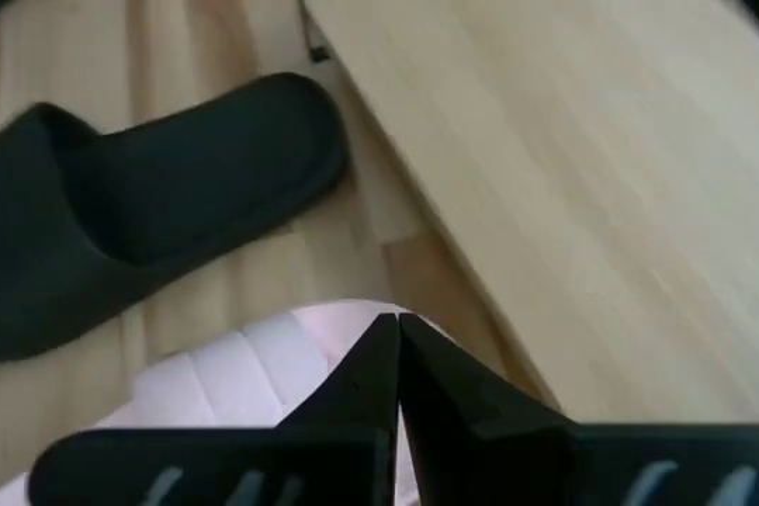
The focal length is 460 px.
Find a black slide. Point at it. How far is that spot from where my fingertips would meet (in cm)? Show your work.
Where the fingertips would meet: at (403, 332), depth ≈ 10.9 cm
Black slide: at (76, 215), depth ≈ 20.3 cm
Ahead = object depth - fingertip depth = 20.3 - 10.9 = 9.4 cm
Right of the fingertips ≈ -13.7 cm
Down from the fingertips ≈ -3.6 cm
Distance = sqrt(ahead^2 + right^2 + down^2) = sqrt(9.4^2 + (-13.7)^2 + (-3.6)^2) = 17.0 cm
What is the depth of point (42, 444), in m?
0.22
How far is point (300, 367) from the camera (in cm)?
17.6
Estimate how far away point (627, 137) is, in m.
0.22
